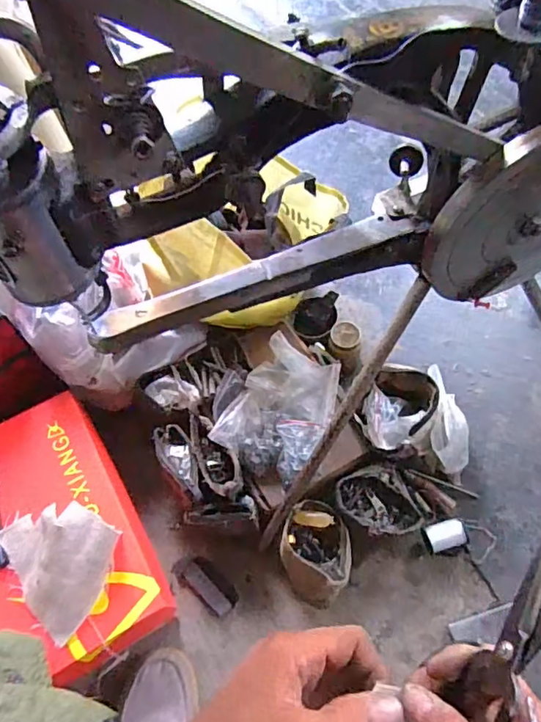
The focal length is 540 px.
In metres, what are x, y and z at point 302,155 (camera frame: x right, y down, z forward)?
(0.060, -0.386, 1.017)

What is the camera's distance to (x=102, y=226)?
300 millimetres

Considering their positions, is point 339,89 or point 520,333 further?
point 520,333

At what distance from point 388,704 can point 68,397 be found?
543 mm

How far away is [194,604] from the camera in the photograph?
0.671 metres

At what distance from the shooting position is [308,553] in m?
0.666

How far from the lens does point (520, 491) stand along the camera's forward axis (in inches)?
29.28

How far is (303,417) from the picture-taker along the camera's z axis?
69.2cm

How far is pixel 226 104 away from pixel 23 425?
519 mm

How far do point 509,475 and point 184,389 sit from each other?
1.526 feet

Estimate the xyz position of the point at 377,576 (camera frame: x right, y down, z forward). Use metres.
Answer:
(0.139, 0.280, 0.707)

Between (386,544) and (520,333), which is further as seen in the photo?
(520,333)

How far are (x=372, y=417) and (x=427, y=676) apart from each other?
415 millimetres

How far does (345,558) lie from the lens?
0.655 meters

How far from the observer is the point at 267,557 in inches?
27.33

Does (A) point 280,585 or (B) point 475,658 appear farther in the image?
(A) point 280,585

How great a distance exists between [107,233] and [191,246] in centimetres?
37.9

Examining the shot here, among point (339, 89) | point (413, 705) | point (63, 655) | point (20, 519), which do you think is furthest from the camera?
point (20, 519)

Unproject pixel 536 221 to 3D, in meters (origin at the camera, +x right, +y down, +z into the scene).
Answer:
(0.205, -0.108, 0.419)

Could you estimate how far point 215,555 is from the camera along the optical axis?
690 millimetres

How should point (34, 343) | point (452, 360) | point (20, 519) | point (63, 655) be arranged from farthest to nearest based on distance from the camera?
1. point (452, 360)
2. point (34, 343)
3. point (20, 519)
4. point (63, 655)

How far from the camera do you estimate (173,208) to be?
1.042 feet

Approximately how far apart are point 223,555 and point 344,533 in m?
0.157
